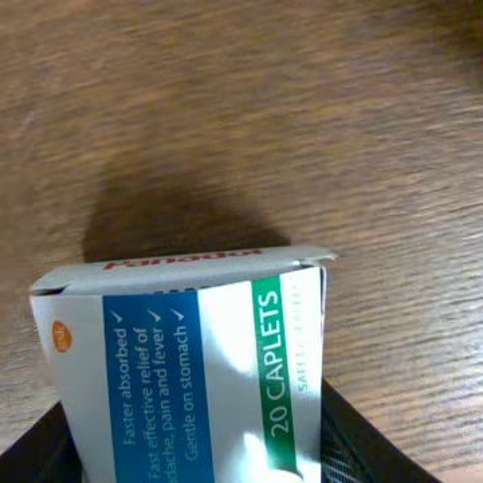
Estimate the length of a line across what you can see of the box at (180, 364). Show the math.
Real span ≈ 4.2 cm
Opposite edges: (51, 364), (322, 364)
Span in pixels = 322 - 51 = 271 px
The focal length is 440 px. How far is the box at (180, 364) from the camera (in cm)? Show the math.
Distance from the camera = focal length × real span / span in pixels = 440 × 4.2 / 271 = 6.8 cm
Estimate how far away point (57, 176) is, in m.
0.093
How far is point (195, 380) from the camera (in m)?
0.066
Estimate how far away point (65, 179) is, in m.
0.093
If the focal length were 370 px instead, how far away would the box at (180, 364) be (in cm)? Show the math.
Distance from the camera = focal length × real span / span in pixels = 370 × 4.2 / 271 = 5.7 cm
